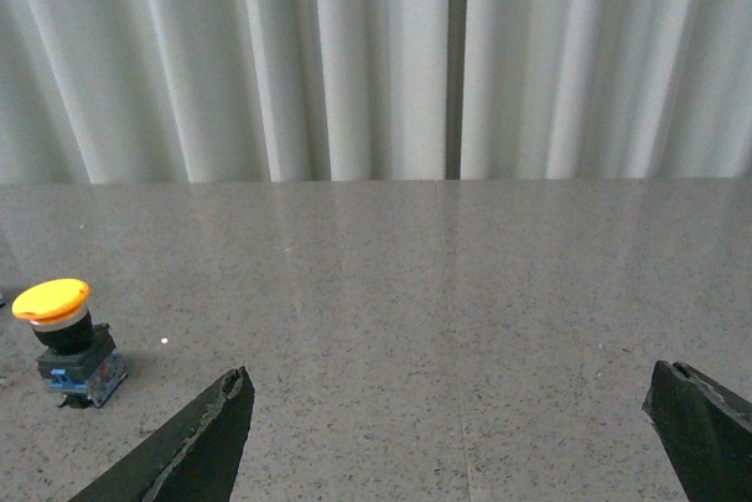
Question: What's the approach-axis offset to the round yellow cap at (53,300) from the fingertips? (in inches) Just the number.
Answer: 6.2

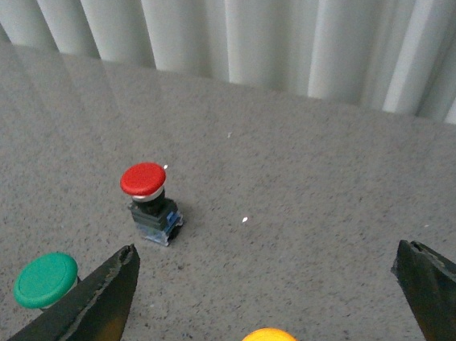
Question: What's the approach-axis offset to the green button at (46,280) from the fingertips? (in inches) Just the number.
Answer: 2.5

